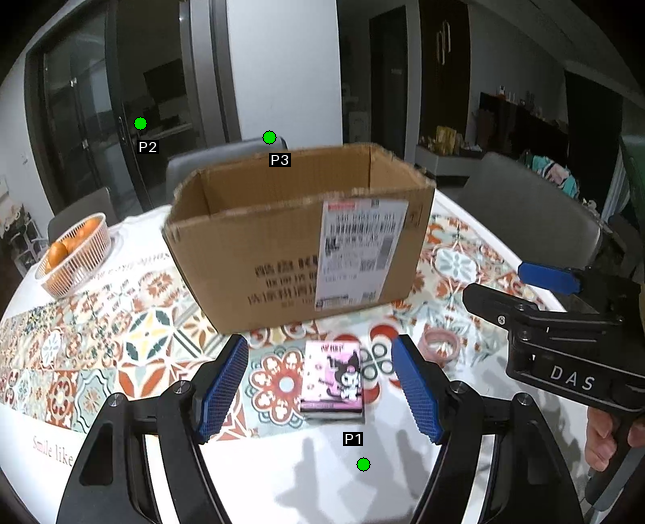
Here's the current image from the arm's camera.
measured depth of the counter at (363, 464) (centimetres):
15.9
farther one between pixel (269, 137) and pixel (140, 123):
pixel (140, 123)
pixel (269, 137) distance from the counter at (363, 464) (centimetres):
71.1
